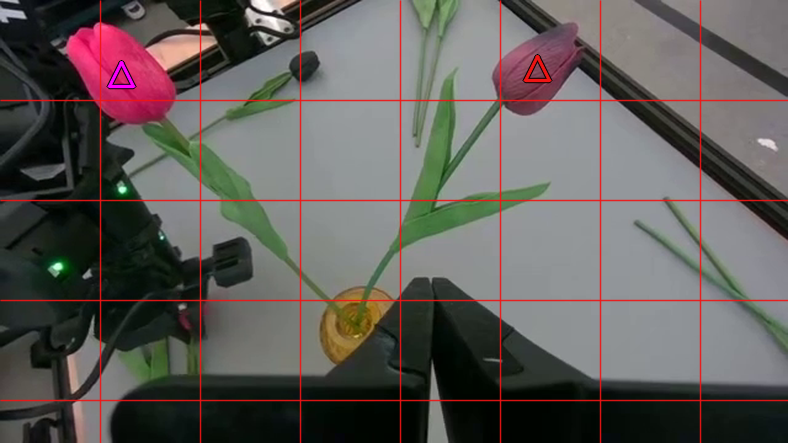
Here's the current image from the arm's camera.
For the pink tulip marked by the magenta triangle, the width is 0.036 m.
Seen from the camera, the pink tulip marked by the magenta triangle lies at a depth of 0.189 m.
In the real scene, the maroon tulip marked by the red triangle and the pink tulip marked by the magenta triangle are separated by 0.200 m, point to point.
